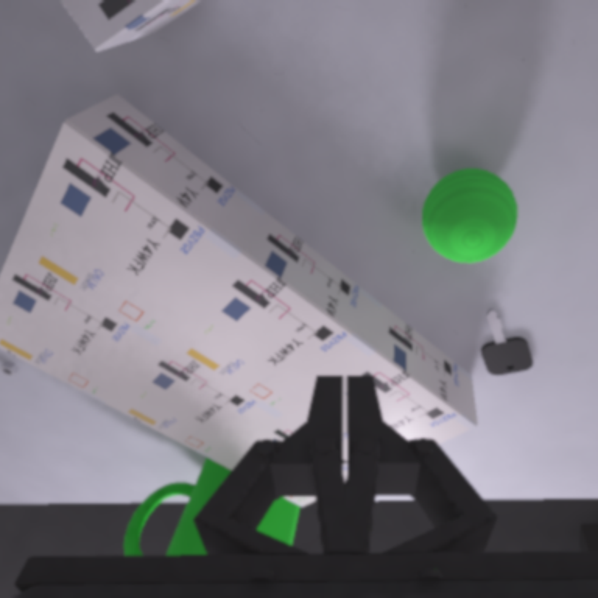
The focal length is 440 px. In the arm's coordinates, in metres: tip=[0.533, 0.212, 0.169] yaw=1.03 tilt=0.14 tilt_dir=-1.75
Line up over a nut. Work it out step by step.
Nut: pixel (8, 368)
Going straight down, the gripper lands at: (368, 244)
Gap right in the picture ≈ -0.252 m
Gap up in the picture ≈ -0.117 m
Picture right, in the arm's axes = (cos(yaw), sin(yaw)) = (cos(1.03), sin(1.03)) = (0.515, 0.857)
Picture up, in the arm's axes = (-sin(yaw), cos(yaw)) = (-0.857, 0.515)
Move = gap right * picture right + gap up * picture up = -0.252 * (0.515, 0.857) + (-0.117) * (-0.857, 0.515) = (-0.030, -0.276) m
New position = tip + move = (0.533, 0.212) + (-0.030, -0.276) = (0.503, -0.064) m
Distance to move = sqrt((-0.030)^2 + (-0.276)^2) = 0.278 m
Already lined up (within 0.02 m)? 0.278 >= 0.02, so no
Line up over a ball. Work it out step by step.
Ball: pixel (469, 215)
Going straight down, the gripper lands at: (368, 244)
Gap right in the picture ≈ 0.038 m
Gap up in the picture ≈ 0.037 m
Picture right, in the arm's axes = (cos(yaw), sin(yaw)) = (cos(1.03), sin(1.03)) = (0.515, 0.857)
Picture up, in the arm's axes = (-sin(yaw), cos(yaw)) = (-0.857, 0.515)
Move = gap right * picture right + gap up * picture up = 0.038 * (0.515, 0.857) + 0.037 * (-0.857, 0.515) = (-0.012, 0.052) m
New position = tip + move = (0.533, 0.212) + (-0.012, 0.052) = (0.521, 0.264) m
Distance to move = sqrt((-0.012)^2 + 0.052^2) = 0.053 m
Already lined up (within 0.02 m)? 0.053 >= 0.02, so no
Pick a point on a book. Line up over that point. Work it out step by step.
Book: pixel (196, 301)
Going straight down, the gripper lands at: (368, 244)
Gap right in the picture ≈ -0.077 m
Gap up in the picture ≈ -0.015 m
Picture right, in the arm's axes = (cos(yaw), sin(yaw)) = (cos(1.03), sin(1.03)) = (0.515, 0.857)
Picture up, in the arm's axes = (-sin(yaw), cos(yaw)) = (-0.857, 0.515)
Move = gap right * picture right + gap up * picture up = -0.077 * (0.515, 0.857) + (-0.015) * (-0.857, 0.515) = (-0.027, -0.074) m
New position = tip + move = (0.533, 0.212) + (-0.027, -0.074) = (0.506, 0.138) m
Distance to move = sqrt((-0.027)^2 + (-0.074)^2) = 0.079 m
Already lined up (within 0.02 m)? 0.079 >= 0.02, so no
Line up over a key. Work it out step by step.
Key: pixel (505, 351)
Going straight down, the gripper lands at: (368, 244)
Gap right in the picture ≈ 0.078 m
Gap up in the picture ≈ -0.062 m
Picture right, in the arm's axes = (cos(yaw), sin(yaw)) = (cos(1.03), sin(1.03)) = (0.515, 0.857)
Picture up, in the arm's axes = (-sin(yaw), cos(yaw)) = (-0.857, 0.515)
Move = gap right * picture right + gap up * picture up = 0.078 * (0.515, 0.857) + (-0.062) * (-0.857, 0.515) = (0.093, 0.035) m
New position = tip + move = (0.533, 0.212) + (0.093, 0.035) = (0.626, 0.247) m
Distance to move = sqrt(0.093^2 + 0.035^2) = 0.099 m
Already lined up (within 0.02 m)? 0.099 >= 0.02, so no
